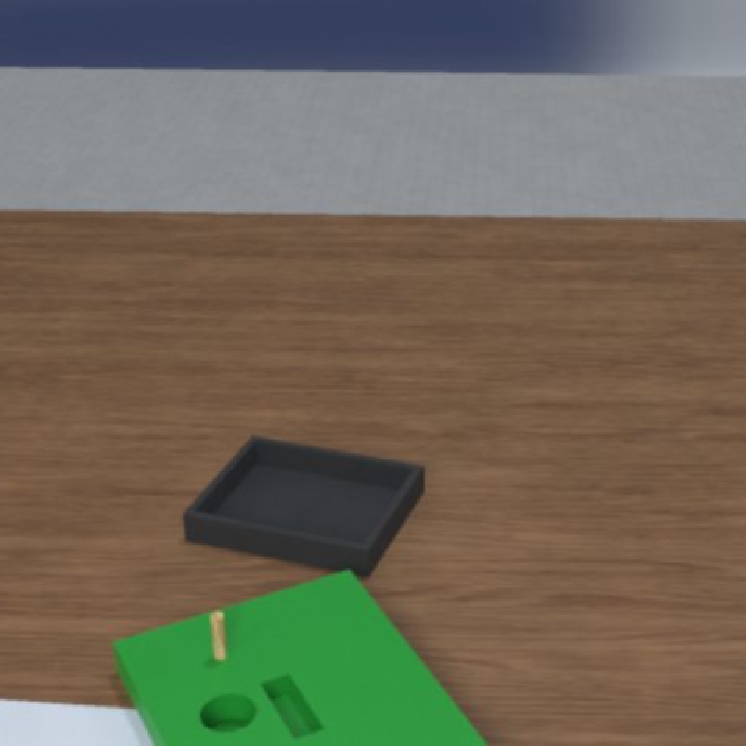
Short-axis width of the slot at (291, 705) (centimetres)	1.7
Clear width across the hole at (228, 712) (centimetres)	3.0
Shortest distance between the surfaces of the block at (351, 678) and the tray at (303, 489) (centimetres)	2.3
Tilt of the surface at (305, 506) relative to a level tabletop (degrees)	0
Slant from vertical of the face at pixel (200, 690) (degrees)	90
